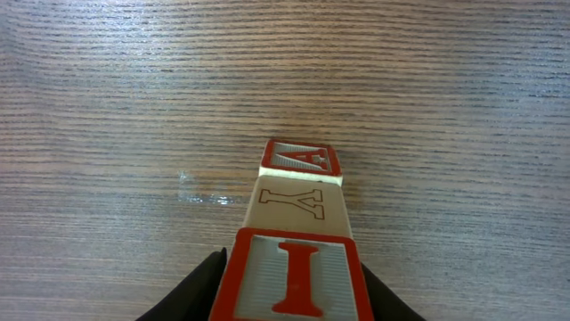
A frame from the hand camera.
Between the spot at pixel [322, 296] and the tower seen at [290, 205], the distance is 30 millimetres.
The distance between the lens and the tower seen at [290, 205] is 87 millimetres.
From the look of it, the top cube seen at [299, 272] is 66 millimetres from the camera.
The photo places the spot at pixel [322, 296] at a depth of 62 millimetres.
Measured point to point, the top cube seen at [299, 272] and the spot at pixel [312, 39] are 86 millimetres apart.
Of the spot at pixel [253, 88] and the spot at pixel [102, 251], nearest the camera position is the spot at pixel [253, 88].
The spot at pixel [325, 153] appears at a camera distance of 119 millimetres.
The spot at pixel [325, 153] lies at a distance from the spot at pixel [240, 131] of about 39 millimetres.
